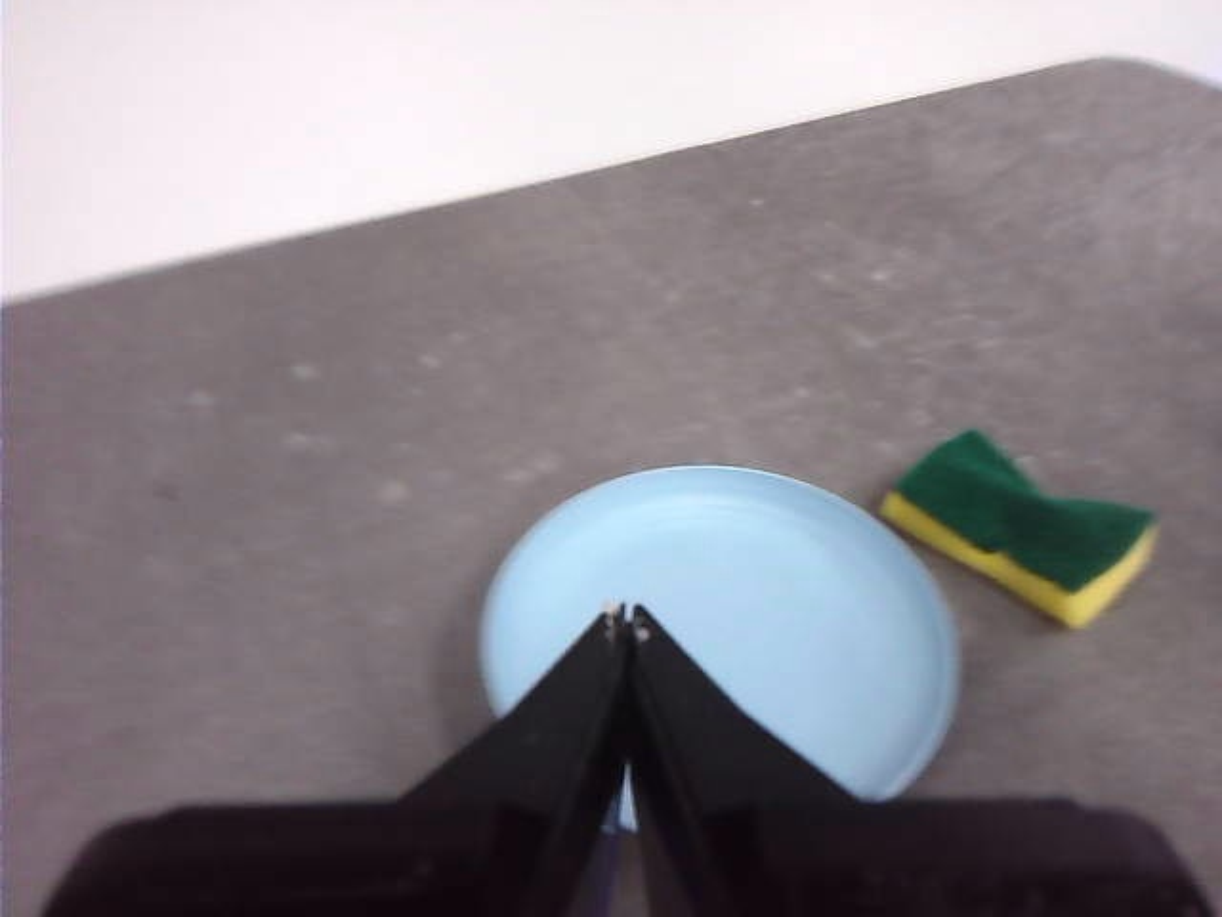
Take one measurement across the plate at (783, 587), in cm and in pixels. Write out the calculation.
Real span ≈ 20.7 cm
Edges: (502, 562), (958, 668)
Span in pixels = √((958 - 502)² + (668 - 562)²) = 468 px
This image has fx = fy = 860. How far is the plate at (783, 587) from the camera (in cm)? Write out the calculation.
Distance from the camera = focal length · real span / span in pixels = 860 · 20.7 / 468 = 38.0 cm
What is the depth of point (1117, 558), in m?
0.385
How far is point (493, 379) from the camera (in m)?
0.574
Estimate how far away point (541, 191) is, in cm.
78.7
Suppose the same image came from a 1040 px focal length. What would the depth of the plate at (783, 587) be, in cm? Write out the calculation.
Distance from the camera = focal length · real span / span in pixels = 1040 · 20.7 / 468 = 46.0 cm
